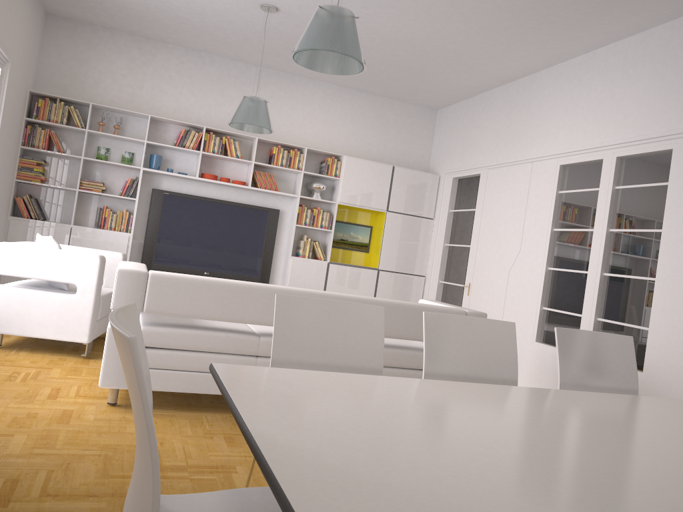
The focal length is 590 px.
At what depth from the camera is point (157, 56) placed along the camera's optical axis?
7567 mm

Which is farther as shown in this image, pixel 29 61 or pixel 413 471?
pixel 29 61

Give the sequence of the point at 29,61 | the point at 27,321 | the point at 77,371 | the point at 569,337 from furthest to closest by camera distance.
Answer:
the point at 29,61, the point at 27,321, the point at 77,371, the point at 569,337

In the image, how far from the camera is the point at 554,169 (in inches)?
243

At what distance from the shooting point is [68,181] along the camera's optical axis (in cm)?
718

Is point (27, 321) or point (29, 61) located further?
point (29, 61)

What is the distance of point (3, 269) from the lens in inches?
182

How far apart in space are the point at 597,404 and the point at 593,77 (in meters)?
4.60

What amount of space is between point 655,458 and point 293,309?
1.35 meters

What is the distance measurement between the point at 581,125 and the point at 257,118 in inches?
126

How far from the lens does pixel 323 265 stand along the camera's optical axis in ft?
26.2

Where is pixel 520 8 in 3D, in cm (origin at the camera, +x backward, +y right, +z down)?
(-520, 158, -207)

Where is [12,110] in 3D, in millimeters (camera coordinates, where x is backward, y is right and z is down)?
(-6142, -3418, -1385)

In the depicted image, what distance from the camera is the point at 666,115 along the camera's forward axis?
493 cm

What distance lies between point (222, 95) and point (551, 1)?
4409 millimetres

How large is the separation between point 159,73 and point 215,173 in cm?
144

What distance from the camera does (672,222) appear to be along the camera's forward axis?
4725mm

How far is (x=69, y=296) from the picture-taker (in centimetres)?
469

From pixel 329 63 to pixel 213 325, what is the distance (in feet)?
6.20

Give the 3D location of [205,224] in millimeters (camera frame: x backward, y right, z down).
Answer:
(-7660, -1758, -250)

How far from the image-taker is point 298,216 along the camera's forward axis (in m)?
7.91

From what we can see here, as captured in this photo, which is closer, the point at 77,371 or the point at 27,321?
the point at 77,371

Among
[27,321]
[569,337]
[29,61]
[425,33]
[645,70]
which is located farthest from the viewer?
[29,61]
